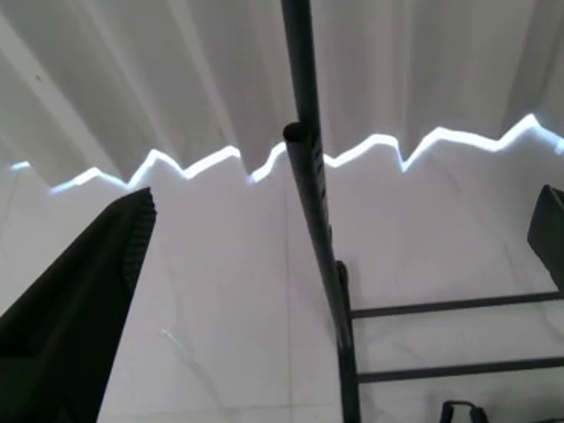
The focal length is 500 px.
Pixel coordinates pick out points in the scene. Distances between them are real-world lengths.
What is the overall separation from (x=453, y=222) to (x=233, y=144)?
0.605m

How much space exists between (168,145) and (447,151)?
29.28 inches

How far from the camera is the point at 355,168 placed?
1307 millimetres

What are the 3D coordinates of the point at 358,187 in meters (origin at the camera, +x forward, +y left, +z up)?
(1.279, -0.196, 0.063)

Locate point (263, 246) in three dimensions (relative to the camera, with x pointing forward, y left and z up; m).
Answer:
(1.223, 0.046, -0.086)

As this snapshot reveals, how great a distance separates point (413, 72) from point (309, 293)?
22.35 inches

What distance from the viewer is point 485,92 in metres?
1.190

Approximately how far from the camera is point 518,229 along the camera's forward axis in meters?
1.151

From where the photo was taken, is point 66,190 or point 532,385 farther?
point 66,190

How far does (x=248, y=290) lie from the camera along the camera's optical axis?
116.9cm

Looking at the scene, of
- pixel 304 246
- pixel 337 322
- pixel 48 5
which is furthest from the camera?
pixel 304 246

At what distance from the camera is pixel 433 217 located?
3.965 feet

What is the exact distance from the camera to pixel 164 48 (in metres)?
1.141

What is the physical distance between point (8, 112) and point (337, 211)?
34.06 inches

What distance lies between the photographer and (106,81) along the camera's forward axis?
3.999 ft

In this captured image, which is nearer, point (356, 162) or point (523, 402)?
point (523, 402)

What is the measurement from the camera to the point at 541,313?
1050 millimetres

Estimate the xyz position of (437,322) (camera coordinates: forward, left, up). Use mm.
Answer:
(1075, -341, -245)

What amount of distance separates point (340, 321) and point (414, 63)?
62.7 cm

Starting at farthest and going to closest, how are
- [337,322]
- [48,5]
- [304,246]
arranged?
[304,246] → [48,5] → [337,322]

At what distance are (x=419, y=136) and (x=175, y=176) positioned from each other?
667 mm

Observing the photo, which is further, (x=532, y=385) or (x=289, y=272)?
(x=289, y=272)

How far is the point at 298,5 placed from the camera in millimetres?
334
